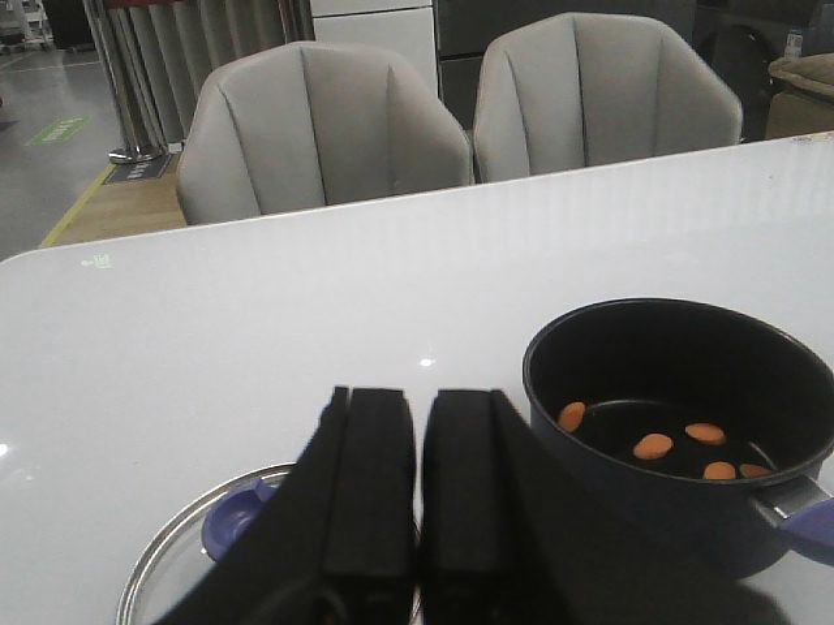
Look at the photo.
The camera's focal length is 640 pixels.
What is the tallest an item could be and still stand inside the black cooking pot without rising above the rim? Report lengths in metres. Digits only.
0.085

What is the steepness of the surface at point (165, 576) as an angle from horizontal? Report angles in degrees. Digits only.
1

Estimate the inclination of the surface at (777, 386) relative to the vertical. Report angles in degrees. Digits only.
9

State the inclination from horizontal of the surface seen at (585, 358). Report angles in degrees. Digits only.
86

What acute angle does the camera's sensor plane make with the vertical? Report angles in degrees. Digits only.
32

